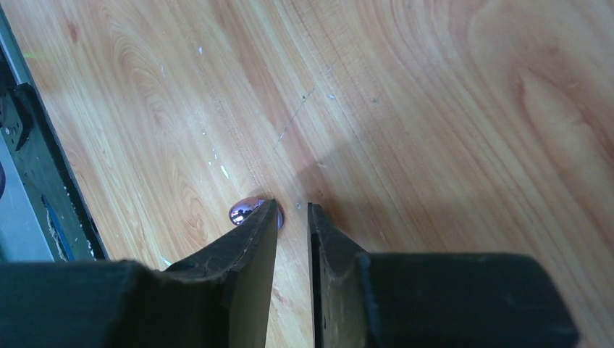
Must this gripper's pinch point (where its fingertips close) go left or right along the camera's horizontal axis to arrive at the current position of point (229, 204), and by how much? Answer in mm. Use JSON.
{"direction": "left", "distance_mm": 39}

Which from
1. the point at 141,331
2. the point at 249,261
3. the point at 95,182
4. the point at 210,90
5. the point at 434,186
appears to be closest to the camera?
the point at 141,331

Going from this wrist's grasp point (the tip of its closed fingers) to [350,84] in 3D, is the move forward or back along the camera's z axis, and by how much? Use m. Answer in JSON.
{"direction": "back", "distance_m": 0.020}

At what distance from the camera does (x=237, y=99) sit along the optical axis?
0.549 ft

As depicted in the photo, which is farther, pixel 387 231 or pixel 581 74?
pixel 387 231

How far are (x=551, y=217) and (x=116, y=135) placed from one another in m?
0.279

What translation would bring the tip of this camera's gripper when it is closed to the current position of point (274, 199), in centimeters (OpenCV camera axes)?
(-1.0, -0.4, 1.8)

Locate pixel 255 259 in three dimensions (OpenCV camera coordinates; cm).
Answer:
(-1.4, 2.6, 9.4)

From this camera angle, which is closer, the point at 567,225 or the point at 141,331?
the point at 141,331

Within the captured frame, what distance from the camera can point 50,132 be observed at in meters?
0.345

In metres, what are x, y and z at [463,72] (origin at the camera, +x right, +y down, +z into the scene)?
(0.055, -0.034, 0.106)

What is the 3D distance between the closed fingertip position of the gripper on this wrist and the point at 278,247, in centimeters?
3.4

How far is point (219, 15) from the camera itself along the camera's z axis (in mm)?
163

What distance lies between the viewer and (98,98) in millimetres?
255

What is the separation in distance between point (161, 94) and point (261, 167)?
94mm

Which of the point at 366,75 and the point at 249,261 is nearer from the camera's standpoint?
the point at 249,261

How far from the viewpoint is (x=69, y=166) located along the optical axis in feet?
1.095

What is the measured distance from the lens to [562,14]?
0.089m

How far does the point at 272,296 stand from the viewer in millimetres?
184

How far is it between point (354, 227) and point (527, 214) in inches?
2.60

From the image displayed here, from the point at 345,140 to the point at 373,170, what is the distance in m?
0.018

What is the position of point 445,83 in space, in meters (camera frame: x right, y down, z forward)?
(0.050, -0.031, 0.110)

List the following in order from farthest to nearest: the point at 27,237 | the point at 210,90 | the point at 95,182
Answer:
the point at 27,237
the point at 95,182
the point at 210,90

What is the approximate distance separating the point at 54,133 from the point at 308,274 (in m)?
0.337

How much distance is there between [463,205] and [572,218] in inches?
1.22

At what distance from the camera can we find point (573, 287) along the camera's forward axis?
0.331ft

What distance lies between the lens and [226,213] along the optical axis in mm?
191
